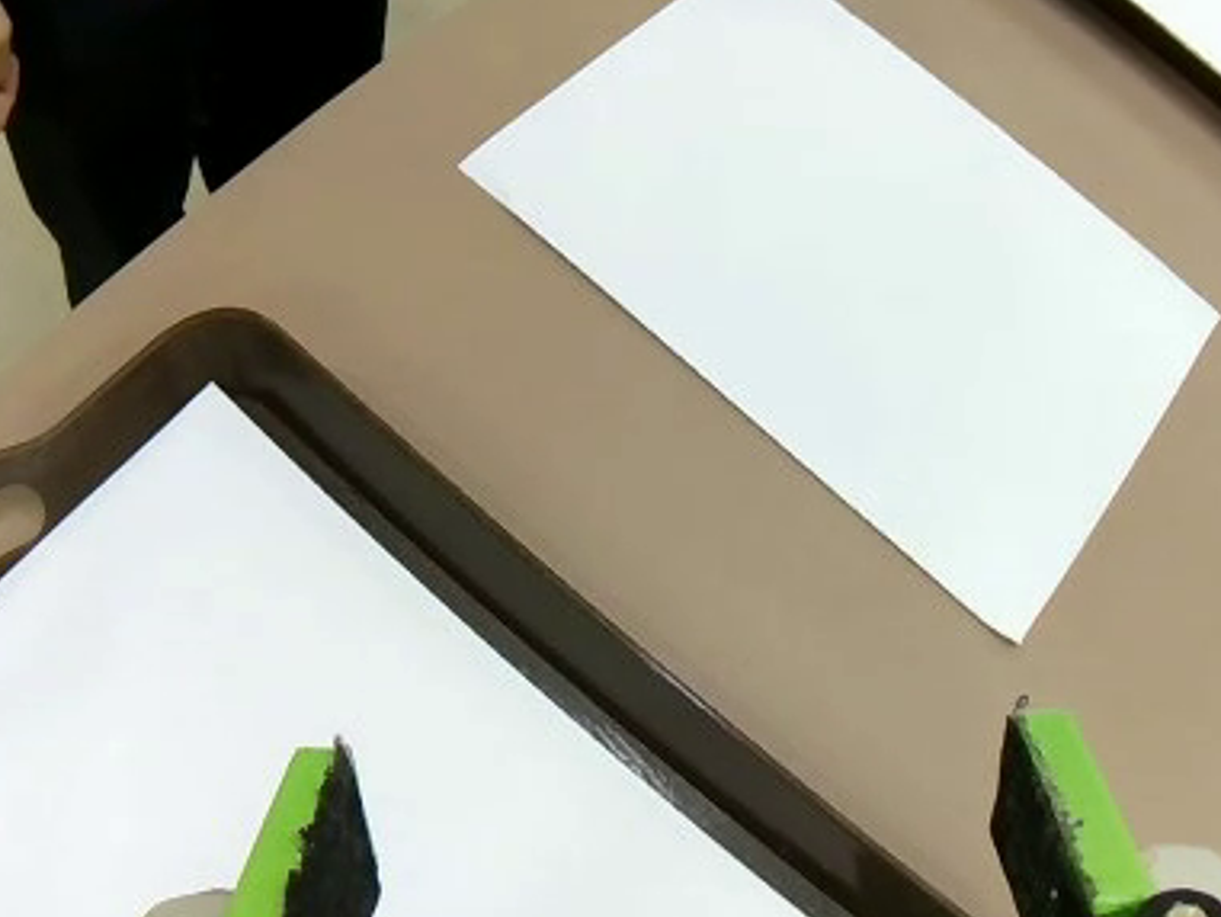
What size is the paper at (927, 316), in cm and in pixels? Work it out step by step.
True size ~ 29.5 cm
Opposite edges: (616, 47), (1120, 483)
Apparent size = sqrt((1120 - 616)**2 + (483 - 47)**2) = 666 px
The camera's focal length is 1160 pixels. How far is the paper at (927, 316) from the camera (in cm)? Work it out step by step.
Depth = focal length * true size / apparent size = 1160 * 29.5 / 666 = 51.4 cm
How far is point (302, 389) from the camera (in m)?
0.400
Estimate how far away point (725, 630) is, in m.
0.410
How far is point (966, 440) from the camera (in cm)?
46.1
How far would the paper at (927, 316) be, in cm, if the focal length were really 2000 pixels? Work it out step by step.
Depth = focal length * true size / apparent size = 2000 * 29.5 / 666 = 88.6 cm
